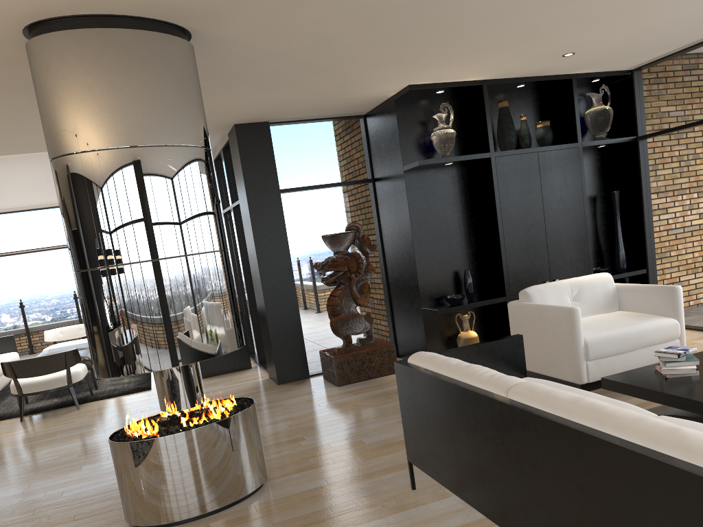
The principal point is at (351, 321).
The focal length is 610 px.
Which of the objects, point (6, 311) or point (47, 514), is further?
point (6, 311)

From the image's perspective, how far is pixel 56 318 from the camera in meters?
12.7

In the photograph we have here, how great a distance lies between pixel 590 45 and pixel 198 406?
14.3 ft

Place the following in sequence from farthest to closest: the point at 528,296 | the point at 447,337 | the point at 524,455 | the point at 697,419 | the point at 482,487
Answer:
the point at 447,337 → the point at 528,296 → the point at 697,419 → the point at 482,487 → the point at 524,455

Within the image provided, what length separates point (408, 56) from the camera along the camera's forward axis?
4.62 m

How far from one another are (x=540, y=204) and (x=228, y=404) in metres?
4.02

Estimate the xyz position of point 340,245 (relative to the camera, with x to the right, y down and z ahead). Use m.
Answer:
(-0.11, -0.76, 6.07)

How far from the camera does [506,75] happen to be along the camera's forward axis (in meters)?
5.73

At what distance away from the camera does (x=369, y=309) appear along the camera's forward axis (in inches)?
271

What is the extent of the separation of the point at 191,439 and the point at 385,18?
277 centimetres

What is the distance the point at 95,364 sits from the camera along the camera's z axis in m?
3.32

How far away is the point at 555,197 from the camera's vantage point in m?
6.16

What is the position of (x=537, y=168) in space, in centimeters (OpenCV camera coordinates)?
(186, -153, 606)

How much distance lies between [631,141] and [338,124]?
315 cm

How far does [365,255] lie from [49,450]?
3454 millimetres

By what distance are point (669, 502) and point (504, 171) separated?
15.7ft

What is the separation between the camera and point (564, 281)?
4924 mm

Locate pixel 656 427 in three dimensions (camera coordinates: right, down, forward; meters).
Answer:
(0.87, 0.30, 1.74)

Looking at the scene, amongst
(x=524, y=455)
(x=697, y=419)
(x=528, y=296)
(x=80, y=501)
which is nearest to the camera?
(x=524, y=455)

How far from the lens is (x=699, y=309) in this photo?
6.16 metres

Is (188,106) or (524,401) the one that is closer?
(524,401)

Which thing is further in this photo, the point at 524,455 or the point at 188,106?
the point at 188,106

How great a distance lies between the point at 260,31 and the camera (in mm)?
3620
